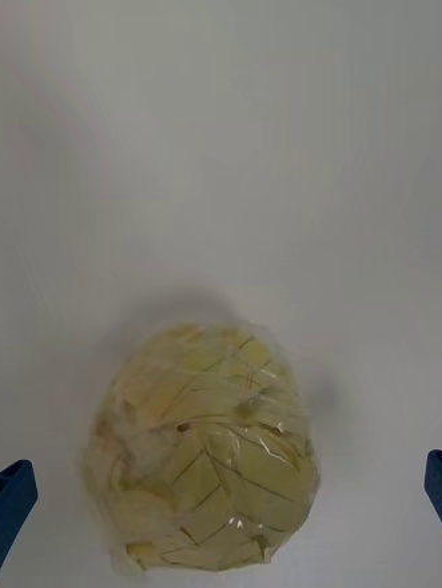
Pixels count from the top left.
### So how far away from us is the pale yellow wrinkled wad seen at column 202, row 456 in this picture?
Around 11.5 centimetres

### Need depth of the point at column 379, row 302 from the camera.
Around 18.8 centimetres

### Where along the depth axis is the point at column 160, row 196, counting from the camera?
Around 18.5 centimetres

